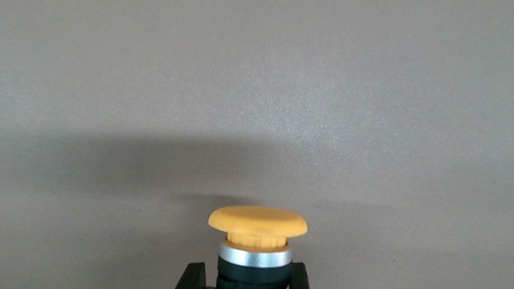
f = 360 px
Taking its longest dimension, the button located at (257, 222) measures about 39 mm.
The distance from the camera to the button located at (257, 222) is 135 mm.
